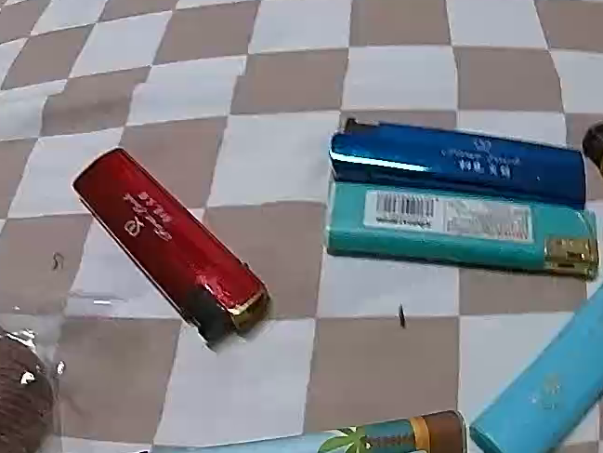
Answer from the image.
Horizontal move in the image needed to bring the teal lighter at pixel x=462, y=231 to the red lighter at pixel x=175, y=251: left.
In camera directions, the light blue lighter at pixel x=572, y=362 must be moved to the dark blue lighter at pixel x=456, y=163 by 2.2 centimeters to the left, 5.8 centimeters up and 3.0 centimeters forward.
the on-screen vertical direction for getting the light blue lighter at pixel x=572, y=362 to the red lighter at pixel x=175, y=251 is up
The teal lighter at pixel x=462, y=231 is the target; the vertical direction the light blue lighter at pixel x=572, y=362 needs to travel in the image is up.
